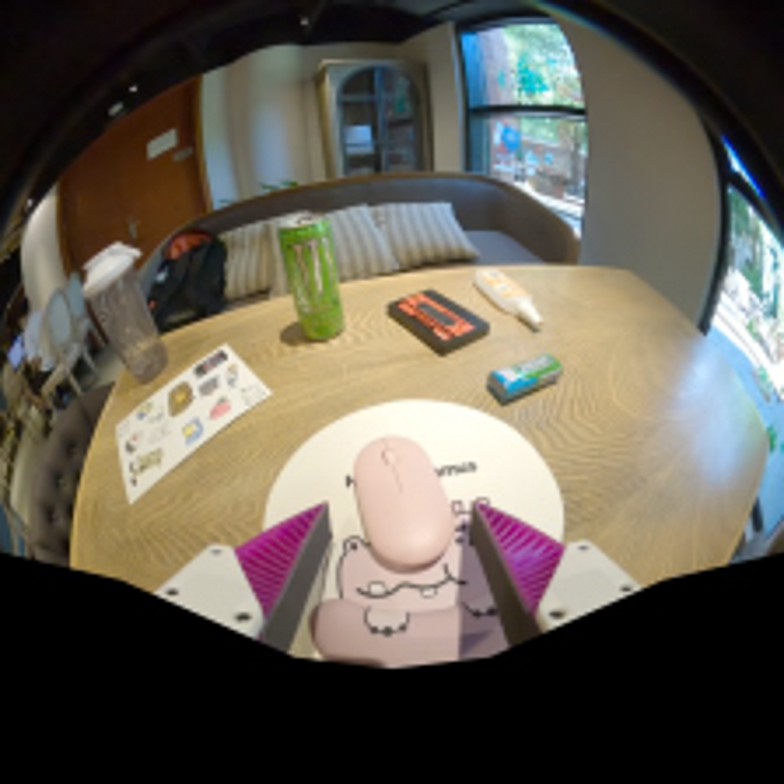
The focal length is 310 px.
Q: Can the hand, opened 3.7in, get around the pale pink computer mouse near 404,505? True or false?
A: True.
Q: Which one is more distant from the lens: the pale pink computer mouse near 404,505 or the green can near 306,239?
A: The green can.
